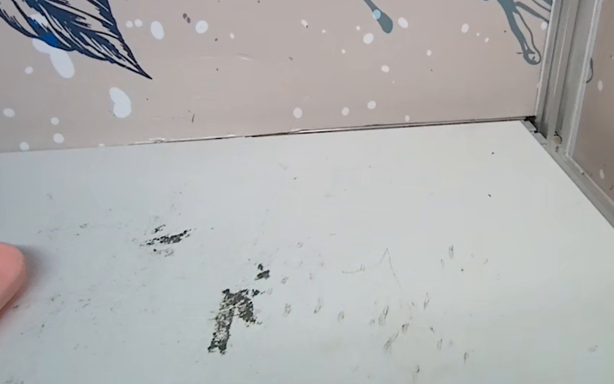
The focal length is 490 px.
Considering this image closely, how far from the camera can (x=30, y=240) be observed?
0.404 meters

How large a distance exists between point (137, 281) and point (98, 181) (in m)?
0.135

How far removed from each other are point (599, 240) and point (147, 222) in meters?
0.338

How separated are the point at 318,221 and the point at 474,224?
0.120 metres

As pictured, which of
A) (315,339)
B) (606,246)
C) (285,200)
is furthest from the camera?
(285,200)

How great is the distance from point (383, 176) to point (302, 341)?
175 mm

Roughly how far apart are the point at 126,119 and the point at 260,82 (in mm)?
130

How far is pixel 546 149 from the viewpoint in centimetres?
45.1

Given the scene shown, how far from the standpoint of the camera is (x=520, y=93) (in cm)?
52.9

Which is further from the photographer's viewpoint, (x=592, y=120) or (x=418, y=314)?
(x=592, y=120)

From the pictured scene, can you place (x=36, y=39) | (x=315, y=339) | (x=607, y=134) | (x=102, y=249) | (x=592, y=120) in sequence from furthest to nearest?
(x=36, y=39) > (x=592, y=120) > (x=607, y=134) > (x=102, y=249) > (x=315, y=339)

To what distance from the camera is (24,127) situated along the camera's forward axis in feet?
1.780

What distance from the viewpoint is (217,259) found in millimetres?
367

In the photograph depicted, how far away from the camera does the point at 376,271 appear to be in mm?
340

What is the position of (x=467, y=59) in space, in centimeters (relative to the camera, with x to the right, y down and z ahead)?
(17.6, -13.7, 51.3)

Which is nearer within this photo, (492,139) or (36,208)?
(36,208)

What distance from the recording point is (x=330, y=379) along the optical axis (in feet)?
0.911

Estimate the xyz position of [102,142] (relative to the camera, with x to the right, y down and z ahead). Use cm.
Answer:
(-18.7, -4.8, 54.8)

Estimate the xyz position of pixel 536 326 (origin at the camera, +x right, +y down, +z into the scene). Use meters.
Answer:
(0.140, 0.078, 0.284)

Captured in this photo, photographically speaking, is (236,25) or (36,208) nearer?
(36,208)

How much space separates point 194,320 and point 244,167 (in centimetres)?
16.5

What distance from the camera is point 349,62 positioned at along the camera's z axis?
0.518m

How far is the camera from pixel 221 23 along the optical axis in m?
0.500
